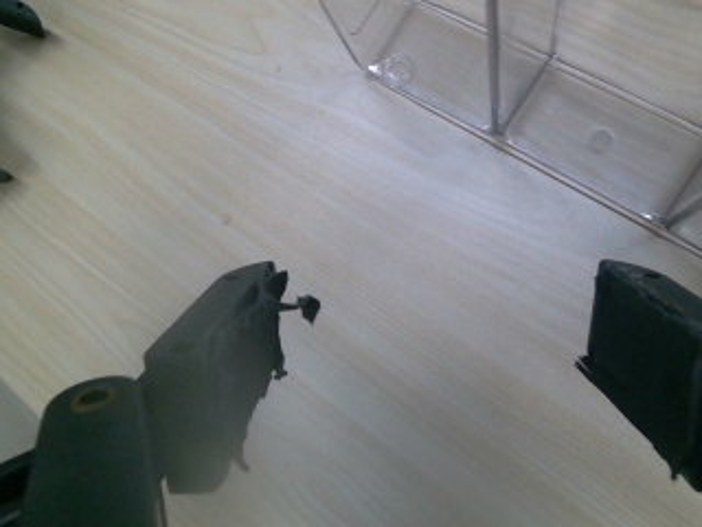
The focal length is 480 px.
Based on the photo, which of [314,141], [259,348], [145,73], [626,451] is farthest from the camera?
[145,73]

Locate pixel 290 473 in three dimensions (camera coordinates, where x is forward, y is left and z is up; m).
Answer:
(0.230, 0.028, -0.100)

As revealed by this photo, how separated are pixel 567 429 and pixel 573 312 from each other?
0.160ft

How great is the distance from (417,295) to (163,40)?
0.213 m

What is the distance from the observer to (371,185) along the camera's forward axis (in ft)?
0.764

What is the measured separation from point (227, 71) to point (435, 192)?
0.138 metres

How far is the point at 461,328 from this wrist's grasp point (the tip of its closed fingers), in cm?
10.7

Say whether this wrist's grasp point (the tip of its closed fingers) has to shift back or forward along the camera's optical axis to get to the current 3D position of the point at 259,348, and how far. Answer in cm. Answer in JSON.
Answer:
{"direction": "back", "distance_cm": 2.3}

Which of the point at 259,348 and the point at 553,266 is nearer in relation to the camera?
the point at 259,348

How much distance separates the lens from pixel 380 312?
0.736 ft

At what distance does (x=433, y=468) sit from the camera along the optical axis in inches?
8.19

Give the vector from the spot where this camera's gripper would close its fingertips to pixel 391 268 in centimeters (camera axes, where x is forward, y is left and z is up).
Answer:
(11.4, -0.1, 0.4)

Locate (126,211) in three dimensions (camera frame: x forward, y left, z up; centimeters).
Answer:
(28.1, 12.6, 2.9)

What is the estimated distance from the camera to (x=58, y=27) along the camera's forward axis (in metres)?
0.316

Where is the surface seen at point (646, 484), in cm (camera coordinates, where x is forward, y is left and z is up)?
(17.9, -11.8, -8.8)

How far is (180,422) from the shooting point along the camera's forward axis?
0.070 m

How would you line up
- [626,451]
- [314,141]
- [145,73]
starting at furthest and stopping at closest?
[145,73] > [314,141] > [626,451]

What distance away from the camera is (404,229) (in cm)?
22.5

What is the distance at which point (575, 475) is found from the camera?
0.188m

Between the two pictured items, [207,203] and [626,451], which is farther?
[207,203]

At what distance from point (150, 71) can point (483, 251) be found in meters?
0.220

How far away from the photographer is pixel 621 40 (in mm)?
202

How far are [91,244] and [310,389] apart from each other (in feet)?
0.516

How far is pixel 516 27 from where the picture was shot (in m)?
0.218

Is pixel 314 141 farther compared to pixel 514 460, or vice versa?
pixel 314 141

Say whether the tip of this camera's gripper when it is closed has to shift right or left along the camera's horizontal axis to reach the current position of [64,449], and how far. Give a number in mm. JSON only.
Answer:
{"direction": "left", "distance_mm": 52}

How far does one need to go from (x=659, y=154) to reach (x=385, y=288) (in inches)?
5.25
